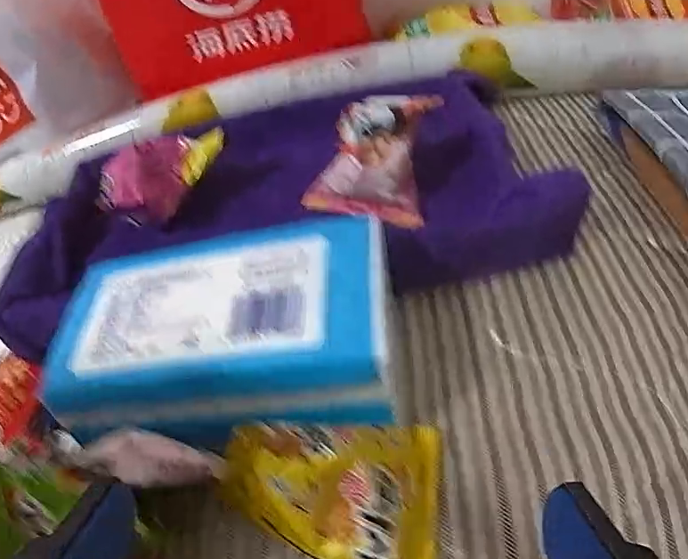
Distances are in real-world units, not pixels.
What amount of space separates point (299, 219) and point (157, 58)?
24.6 cm

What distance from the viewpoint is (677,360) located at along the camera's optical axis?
22.3cm

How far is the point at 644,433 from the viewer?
20.1 cm

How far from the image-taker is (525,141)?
1.291 feet

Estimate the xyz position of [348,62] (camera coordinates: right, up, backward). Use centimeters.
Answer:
(0.4, 17.7, -42.2)

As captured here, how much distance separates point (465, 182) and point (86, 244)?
0.280m

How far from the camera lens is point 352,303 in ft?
0.689

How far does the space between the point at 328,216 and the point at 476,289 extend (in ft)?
0.380

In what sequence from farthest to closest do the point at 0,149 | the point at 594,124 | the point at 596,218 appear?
the point at 0,149, the point at 594,124, the point at 596,218

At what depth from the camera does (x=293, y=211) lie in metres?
0.369

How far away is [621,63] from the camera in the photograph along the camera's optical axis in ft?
1.331

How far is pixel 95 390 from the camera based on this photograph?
209 mm

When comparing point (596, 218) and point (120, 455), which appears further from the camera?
point (596, 218)

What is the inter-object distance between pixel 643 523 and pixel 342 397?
0.129 metres

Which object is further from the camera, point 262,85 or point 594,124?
point 262,85

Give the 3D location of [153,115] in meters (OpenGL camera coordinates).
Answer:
(-0.164, 0.146, -0.443)

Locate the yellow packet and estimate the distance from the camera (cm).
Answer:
(352, 508), 16.8 cm

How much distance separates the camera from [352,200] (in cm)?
33.7
